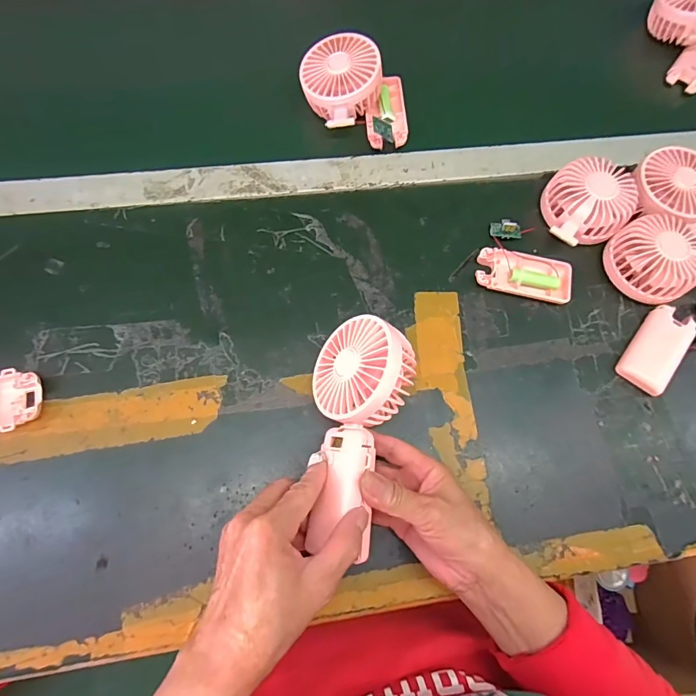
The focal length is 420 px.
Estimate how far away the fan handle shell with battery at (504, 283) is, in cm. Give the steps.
Edge pixels: (476, 262), (572, 282)
Actual size ≈ 10.1 cm
Size in the image = √((572 − 476)² + (282 − 262)²) = 98 px
Depth = focal length × actual size / size in the image = 420 × 10.1 / 98 = 43.3 cm
